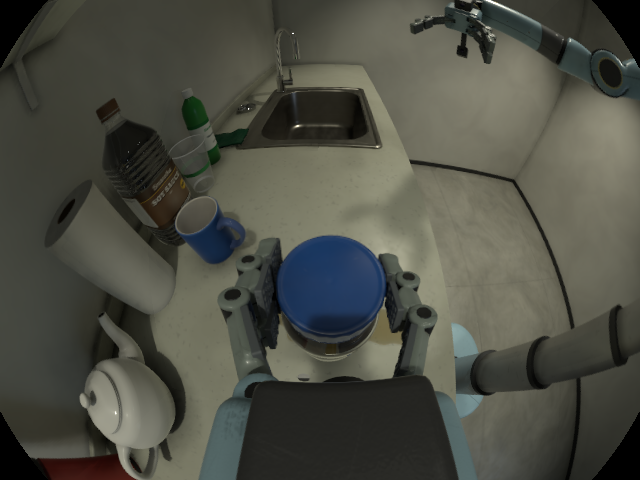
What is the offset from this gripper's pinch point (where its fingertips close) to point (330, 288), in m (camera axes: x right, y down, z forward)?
(-0.001, 0.006, -0.025)

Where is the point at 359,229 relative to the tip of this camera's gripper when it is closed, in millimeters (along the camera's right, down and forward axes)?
(65, -40, 247)

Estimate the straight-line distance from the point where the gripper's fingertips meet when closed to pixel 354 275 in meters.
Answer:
0.025

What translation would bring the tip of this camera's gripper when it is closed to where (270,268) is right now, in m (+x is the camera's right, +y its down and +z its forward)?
(-0.035, -0.005, -0.023)

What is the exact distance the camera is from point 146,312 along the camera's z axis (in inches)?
11.41

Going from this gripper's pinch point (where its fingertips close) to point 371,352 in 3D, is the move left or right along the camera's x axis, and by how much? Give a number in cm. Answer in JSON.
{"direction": "right", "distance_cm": 6.5}

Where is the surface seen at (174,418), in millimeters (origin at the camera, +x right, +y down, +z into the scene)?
(-217, 267, 196)

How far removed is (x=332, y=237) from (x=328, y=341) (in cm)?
6.4

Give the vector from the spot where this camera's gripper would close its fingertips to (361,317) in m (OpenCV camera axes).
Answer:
(0.015, 0.020, -0.035)

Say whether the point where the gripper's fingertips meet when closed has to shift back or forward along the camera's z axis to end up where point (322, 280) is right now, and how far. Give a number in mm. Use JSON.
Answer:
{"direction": "back", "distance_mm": 22}

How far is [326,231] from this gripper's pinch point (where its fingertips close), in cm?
24.9

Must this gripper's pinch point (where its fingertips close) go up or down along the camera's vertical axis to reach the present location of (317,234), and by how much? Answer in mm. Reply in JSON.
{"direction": "up", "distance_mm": 30}

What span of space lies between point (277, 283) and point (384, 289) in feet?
0.199

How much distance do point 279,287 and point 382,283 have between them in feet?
0.191

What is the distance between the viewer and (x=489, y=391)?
0.418m

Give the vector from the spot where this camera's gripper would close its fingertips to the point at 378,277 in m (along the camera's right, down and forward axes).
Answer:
(0.027, 0.001, -0.023)

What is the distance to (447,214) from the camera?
61.89 inches

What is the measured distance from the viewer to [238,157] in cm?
53.6

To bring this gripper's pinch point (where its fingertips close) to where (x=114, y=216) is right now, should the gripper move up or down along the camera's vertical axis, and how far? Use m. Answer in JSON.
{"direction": "up", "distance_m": 0.052}

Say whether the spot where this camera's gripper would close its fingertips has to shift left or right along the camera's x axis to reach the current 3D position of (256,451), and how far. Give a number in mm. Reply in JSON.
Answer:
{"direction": "left", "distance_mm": 16}
